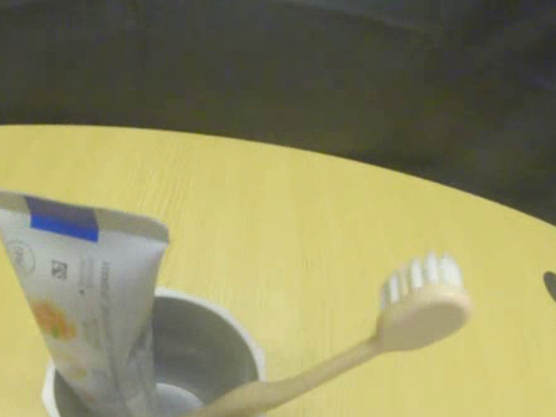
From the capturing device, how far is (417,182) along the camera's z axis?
474mm

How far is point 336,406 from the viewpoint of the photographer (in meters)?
0.218

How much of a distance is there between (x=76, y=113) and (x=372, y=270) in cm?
42.8

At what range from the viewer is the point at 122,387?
10.8cm

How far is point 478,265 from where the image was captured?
1.232 ft

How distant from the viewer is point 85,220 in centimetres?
7.4

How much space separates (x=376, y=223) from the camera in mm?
381

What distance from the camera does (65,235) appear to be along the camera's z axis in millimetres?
74

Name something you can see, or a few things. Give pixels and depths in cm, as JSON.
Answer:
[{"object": "toothpaste tube", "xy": [90, 299], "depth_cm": 8.1}, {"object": "wooden toothbrush", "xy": [331, 367], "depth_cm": 8.5}]

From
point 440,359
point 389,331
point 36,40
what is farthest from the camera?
point 36,40

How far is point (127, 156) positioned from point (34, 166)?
0.314 ft

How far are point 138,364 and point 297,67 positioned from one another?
0.414 metres

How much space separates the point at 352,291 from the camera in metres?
0.301

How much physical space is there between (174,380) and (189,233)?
15.1 centimetres

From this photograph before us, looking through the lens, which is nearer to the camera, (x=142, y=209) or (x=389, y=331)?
(x=389, y=331)

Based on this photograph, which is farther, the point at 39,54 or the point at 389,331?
the point at 39,54

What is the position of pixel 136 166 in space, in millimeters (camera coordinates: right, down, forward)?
(-134, -51, 373)

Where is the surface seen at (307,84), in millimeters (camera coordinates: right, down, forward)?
(44, -165, 450)
